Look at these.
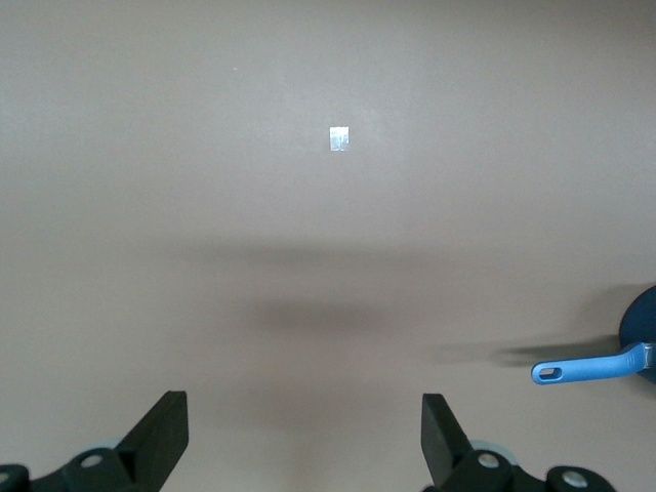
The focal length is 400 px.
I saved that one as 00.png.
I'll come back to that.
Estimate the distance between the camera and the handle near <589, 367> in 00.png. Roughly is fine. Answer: The camera is 48 cm from the handle near <589, 367> in 00.png.
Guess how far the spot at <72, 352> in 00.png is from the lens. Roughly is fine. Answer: Estimated at 57 cm.
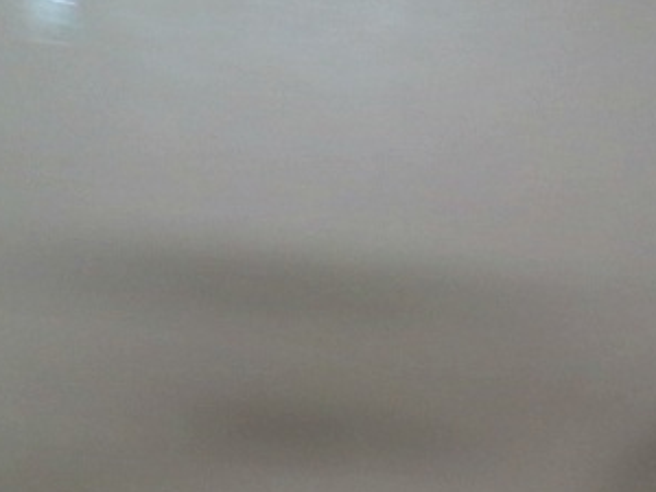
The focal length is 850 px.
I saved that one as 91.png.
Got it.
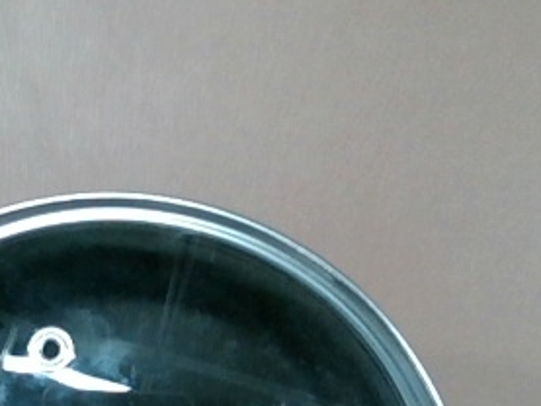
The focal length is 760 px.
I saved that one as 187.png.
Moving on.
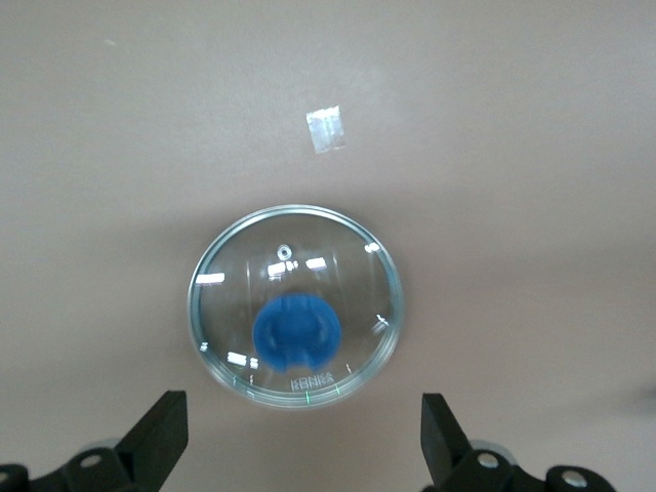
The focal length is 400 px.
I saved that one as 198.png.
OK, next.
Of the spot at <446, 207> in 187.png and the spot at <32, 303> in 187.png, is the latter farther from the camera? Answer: no
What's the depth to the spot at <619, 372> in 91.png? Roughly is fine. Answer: Its depth is about 51 cm.
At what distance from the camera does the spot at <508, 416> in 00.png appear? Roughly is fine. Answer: 60 cm from the camera.
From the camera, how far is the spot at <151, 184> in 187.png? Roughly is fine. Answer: Depth: 27 cm.
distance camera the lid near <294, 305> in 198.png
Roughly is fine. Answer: It's about 27 cm away.
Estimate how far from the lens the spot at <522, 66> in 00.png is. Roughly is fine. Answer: The spot at <522, 66> in 00.png sits about 51 cm away.
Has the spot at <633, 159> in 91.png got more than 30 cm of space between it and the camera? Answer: yes
